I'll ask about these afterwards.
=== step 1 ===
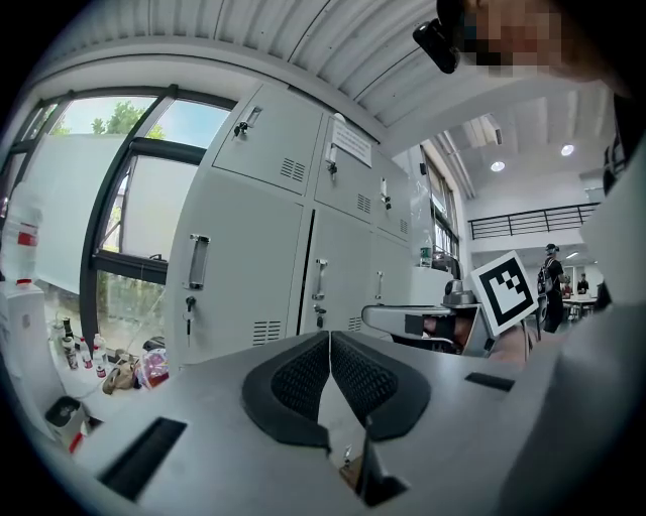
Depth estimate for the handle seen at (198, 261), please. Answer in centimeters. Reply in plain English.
By my estimate, the handle seen at (198, 261) is 25.1cm from the camera.

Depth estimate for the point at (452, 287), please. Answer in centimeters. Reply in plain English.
From where the picture was taken, the point at (452, 287) is about 16.2cm away.

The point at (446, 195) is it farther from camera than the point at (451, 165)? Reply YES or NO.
YES

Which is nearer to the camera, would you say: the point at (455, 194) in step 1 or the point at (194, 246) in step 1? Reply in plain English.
The nearer to the camera, of the point at (455, 194) in step 1 and the point at (194, 246) in step 1, is the point at (194, 246) in step 1.

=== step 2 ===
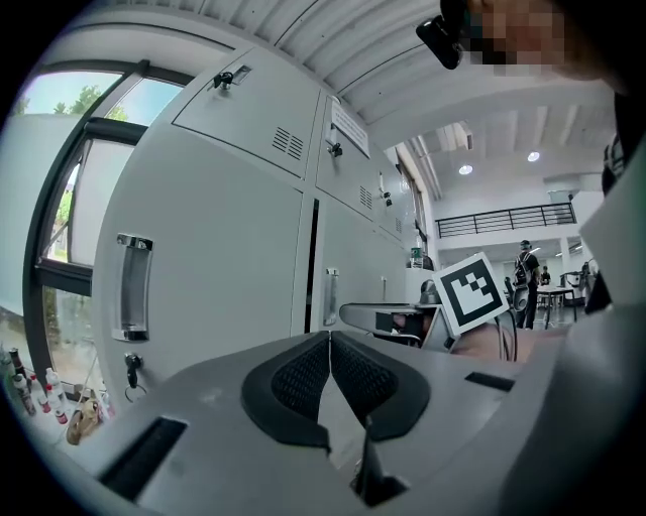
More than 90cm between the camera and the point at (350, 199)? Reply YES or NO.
NO

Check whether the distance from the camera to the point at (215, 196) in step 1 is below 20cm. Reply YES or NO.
NO

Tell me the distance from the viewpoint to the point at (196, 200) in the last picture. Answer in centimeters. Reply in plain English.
The distance between the lens and the point at (196, 200) in the last picture is 14.7cm.

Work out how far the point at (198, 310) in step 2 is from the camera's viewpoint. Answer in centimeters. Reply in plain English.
Measured from the camera, the point at (198, 310) in step 2 is 14.3cm away.

